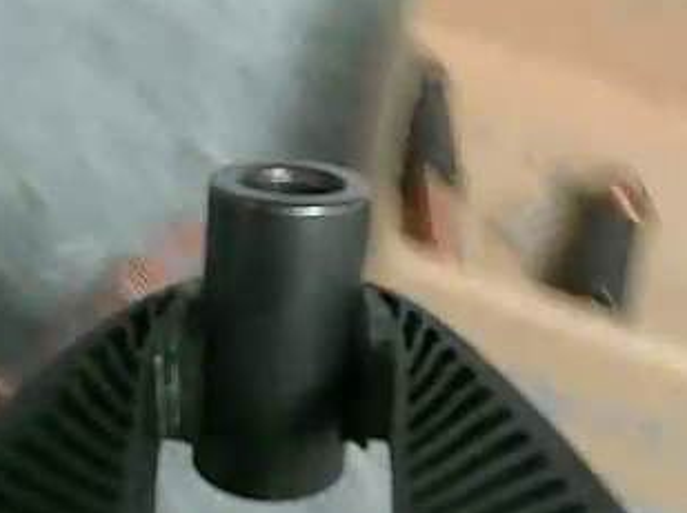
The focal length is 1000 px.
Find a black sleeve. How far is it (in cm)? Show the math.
Pixel: (283, 316)
Edge pixels: (254, 499), (296, 164)
Apparent size = sqrt((296 - 254)^2 + (499 - 164)^2) = 338 px
Real size ≈ 4.0 cm
Depth = focal length * real size / apparent size = 1000 * 4.0 / 338 = 11.8 cm
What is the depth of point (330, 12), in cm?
31.7
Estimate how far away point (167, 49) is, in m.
0.281
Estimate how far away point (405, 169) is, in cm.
26.2
